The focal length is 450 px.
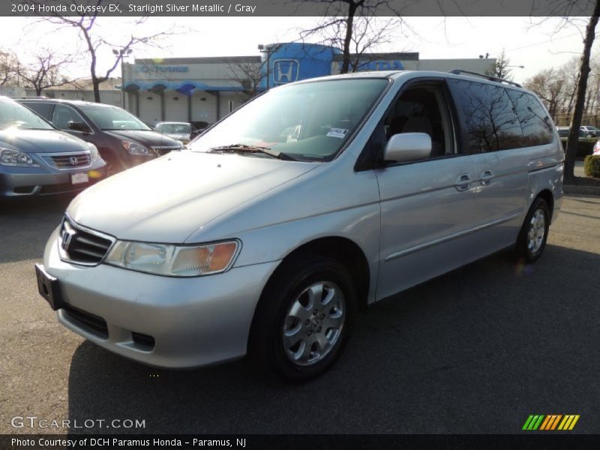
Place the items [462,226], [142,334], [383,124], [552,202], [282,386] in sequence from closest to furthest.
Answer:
[142,334], [282,386], [383,124], [462,226], [552,202]

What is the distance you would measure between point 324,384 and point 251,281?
0.82m

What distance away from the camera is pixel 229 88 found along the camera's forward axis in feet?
132

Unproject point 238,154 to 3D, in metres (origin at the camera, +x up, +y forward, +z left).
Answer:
(0.47, 3.00, 0.41)

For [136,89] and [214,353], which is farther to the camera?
[136,89]

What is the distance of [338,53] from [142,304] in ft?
40.7

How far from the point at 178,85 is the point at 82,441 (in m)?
44.0

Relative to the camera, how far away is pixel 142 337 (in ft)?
6.88

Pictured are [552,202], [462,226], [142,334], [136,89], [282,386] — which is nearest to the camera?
[142,334]

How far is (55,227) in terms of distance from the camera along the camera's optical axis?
5.62 m

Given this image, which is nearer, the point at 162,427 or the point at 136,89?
the point at 162,427

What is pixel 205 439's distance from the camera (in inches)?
82.1

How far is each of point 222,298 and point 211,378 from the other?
75 centimetres

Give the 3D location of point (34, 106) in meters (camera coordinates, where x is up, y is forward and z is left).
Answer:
(2.29, 8.77, 5.12)

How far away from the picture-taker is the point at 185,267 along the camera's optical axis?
80.8 inches

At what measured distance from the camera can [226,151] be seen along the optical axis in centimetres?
310

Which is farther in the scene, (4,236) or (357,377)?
(4,236)

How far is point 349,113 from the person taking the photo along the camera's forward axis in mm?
2973

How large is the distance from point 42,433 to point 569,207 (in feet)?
29.6

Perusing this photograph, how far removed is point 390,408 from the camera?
2322mm

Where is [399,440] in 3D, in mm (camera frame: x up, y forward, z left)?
(-997, 2102, -459)

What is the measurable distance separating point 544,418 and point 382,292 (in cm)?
109

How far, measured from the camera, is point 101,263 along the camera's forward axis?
219cm
